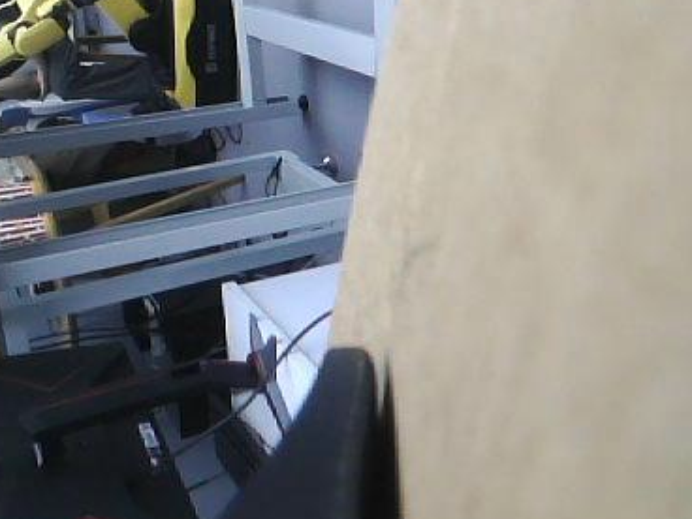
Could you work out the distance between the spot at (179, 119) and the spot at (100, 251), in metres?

1.152

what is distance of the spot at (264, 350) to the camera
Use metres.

1.544

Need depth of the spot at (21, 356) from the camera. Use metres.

1.658

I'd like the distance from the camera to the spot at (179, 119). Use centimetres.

283.8

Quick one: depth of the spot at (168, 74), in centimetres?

323.6

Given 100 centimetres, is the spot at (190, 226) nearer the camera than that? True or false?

False

